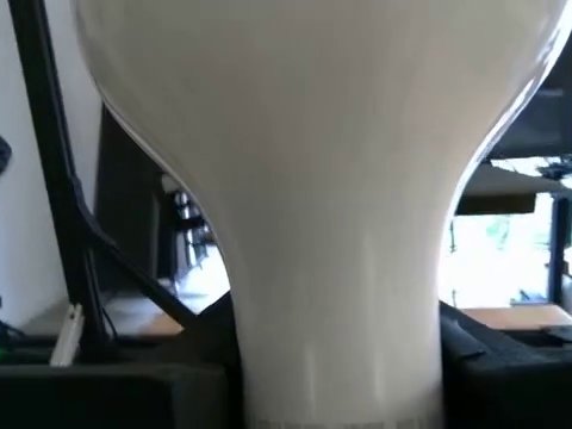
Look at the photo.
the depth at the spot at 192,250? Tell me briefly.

Approximately 319.1 cm.

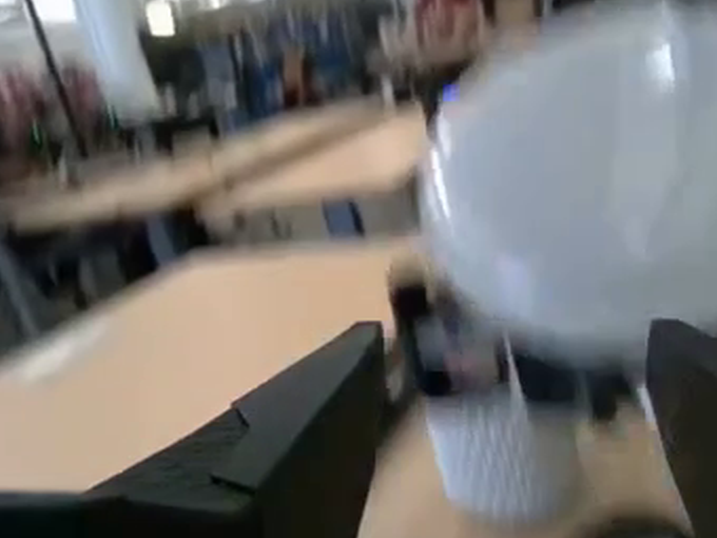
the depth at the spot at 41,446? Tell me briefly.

Approximately 95.3 cm.

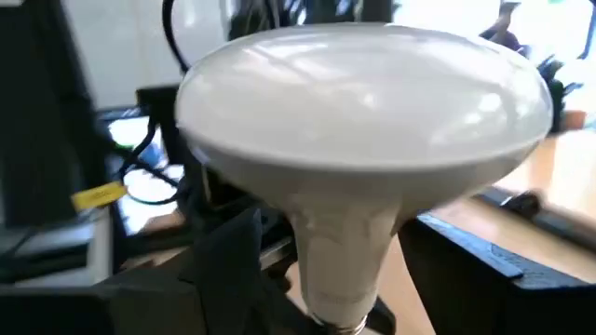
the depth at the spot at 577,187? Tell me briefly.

Approximately 70.6 cm.

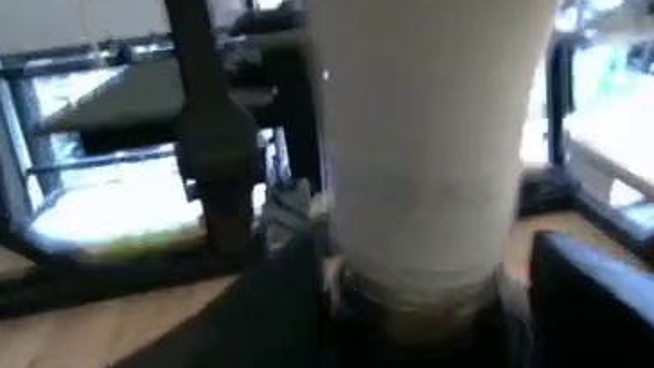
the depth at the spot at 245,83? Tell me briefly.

Approximately 93.6 cm.

